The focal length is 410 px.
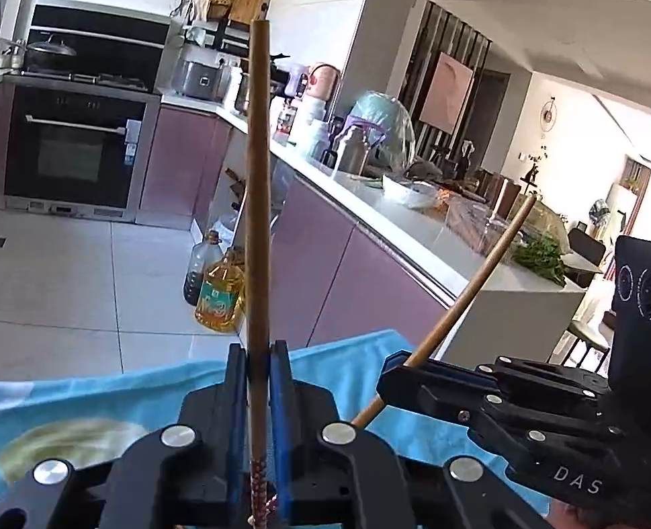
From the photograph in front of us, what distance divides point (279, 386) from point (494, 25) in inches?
171.64

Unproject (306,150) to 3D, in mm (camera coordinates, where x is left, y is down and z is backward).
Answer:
(63, -420, -1489)

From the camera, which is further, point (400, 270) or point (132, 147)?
point (132, 147)

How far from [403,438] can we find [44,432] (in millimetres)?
371

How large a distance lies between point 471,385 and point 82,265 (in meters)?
1.958

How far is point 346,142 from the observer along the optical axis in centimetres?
138.4

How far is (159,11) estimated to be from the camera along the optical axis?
7.138ft

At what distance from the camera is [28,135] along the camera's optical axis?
171.7 centimetres

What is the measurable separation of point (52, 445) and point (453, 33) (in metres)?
4.209

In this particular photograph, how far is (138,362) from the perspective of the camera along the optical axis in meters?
1.359

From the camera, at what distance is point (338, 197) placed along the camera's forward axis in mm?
1145

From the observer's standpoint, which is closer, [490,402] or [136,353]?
[490,402]

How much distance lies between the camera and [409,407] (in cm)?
16.7

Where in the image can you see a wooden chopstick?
(259, 191)

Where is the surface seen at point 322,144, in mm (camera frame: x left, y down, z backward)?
(3, -438, -1474)

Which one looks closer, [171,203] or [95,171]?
[95,171]

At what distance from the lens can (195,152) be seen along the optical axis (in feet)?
7.374

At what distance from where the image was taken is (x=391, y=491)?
0.227 feet
